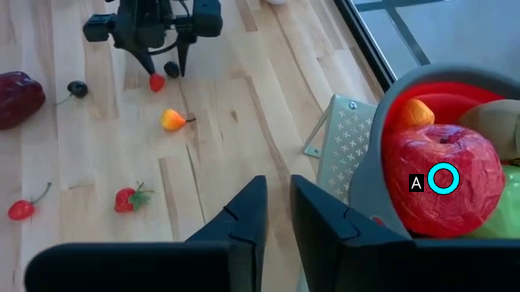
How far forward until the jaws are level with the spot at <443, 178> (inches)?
Approximately 1.8 inches
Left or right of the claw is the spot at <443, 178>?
Right
